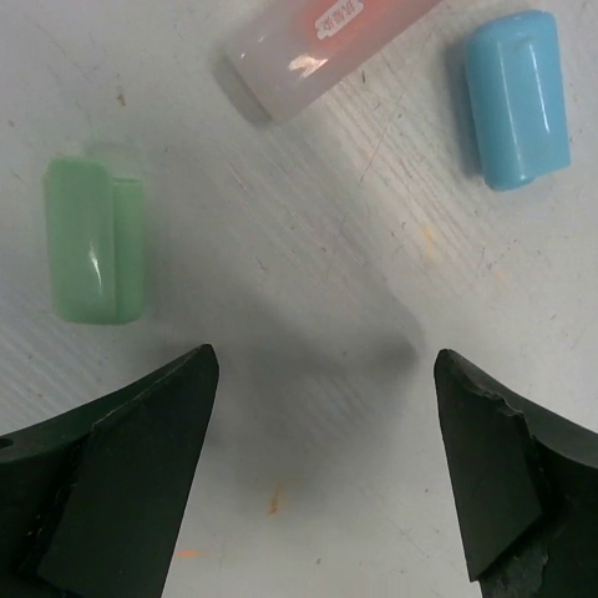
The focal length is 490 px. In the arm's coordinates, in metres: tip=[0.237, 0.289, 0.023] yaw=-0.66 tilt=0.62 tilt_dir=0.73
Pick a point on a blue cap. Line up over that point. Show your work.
Blue cap: at (512, 61)
Where the gripper would land: (322, 351)
Gap right in the picture ≈ 0.046 m
Gap up in the picture ≈ 0.083 m
Picture right, in the arm's axes = (cos(yaw), sin(yaw)) = (cos(-0.66), sin(-0.66)) = (0.790, -0.613)
Picture up, in the arm's axes = (-sin(yaw), cos(yaw)) = (0.613, 0.790)
Move = gap right * picture right + gap up * picture up = 0.046 * (0.790, -0.613) + 0.083 * (0.613, 0.790) = (0.087, 0.037) m
Goal = tip + move = (0.237, 0.289) + (0.087, 0.037) = (0.324, 0.326) m
Distance to move = sqrt(0.087^2 + 0.037^2) = 0.095 m
Already lined up (within 0.02 m)? 0.095 >= 0.02, so no
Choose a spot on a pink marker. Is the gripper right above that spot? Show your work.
Pink marker: at (304, 44)
Where the gripper would land: (322, 351)
Gap right in the picture ≈ -0.005 m
Gap up in the picture ≈ 0.086 m
Picture right, in the arm's axes = (cos(yaw), sin(yaw)) = (cos(-0.66), sin(-0.66)) = (0.790, -0.613)
Picture up, in the arm's axes = (-sin(yaw), cos(yaw)) = (0.613, 0.790)
Move = gap right * picture right + gap up * picture up = -0.005 * (0.790, -0.613) + 0.086 * (0.613, 0.790) = (0.049, 0.071) m
Goal = tip + move = (0.237, 0.289) + (0.049, 0.071) = (0.286, 0.360) m
Distance to move = sqrt(0.049^2 + 0.071^2) = 0.086 m
Lined up (within 0.02 m)? 0.086 >= 0.02, so no
